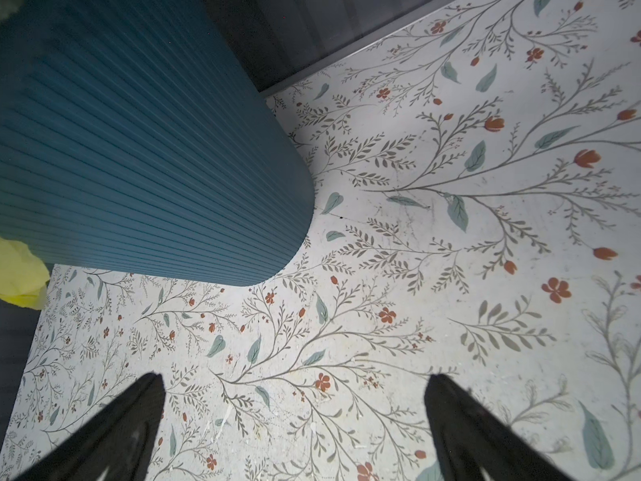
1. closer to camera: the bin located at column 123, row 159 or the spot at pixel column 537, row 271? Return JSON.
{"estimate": "bin located at column 123, row 159"}
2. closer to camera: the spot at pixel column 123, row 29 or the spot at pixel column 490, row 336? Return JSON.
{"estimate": "spot at pixel column 123, row 29"}
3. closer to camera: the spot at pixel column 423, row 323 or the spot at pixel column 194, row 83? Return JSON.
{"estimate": "spot at pixel column 194, row 83"}
